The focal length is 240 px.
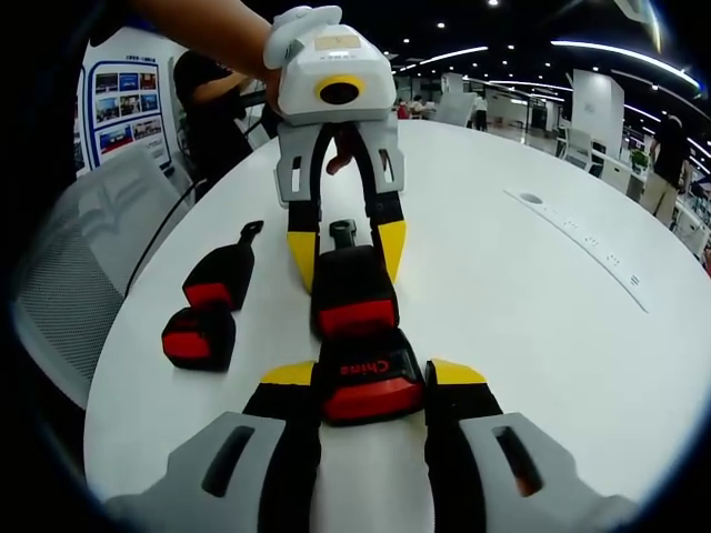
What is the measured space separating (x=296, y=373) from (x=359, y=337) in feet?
0.142

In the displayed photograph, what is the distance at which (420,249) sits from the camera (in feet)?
0.707

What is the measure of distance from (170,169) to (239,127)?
70.7 cm

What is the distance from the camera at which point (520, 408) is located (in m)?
0.090

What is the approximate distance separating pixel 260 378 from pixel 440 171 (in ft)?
1.432

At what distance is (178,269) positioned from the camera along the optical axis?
0.223 meters

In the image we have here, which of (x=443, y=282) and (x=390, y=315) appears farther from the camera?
(x=443, y=282)

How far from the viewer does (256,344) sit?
0.142 m

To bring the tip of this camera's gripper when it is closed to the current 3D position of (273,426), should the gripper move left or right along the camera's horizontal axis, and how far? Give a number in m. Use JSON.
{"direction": "left", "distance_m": 0.031}

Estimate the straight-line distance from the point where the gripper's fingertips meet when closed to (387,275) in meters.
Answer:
0.058

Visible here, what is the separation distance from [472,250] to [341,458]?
0.199m

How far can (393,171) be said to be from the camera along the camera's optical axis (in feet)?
0.543

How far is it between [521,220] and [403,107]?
535.5cm

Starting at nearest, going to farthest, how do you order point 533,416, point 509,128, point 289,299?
point 533,416 < point 289,299 < point 509,128

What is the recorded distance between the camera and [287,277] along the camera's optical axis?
197mm

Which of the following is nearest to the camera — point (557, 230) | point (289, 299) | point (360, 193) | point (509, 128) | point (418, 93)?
point (289, 299)

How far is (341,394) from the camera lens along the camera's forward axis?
9.3cm

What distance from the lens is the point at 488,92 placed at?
448.5 centimetres

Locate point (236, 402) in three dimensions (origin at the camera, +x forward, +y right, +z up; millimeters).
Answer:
(107, -76, -84)

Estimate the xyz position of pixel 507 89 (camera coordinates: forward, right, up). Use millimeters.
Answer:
(4050, 3798, 4569)

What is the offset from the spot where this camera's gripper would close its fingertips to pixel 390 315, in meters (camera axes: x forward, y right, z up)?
(0.005, 0.011, 0.032)

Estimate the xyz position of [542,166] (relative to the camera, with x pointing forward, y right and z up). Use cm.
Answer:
(51.2, 54.0, 29.0)

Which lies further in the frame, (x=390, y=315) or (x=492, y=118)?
(x=492, y=118)

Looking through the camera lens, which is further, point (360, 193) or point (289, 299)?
point (360, 193)

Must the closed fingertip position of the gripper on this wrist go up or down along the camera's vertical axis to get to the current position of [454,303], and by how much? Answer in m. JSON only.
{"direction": "up", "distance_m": 0.032}

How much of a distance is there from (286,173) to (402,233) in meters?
0.097

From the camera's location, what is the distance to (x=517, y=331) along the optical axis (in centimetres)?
13.2
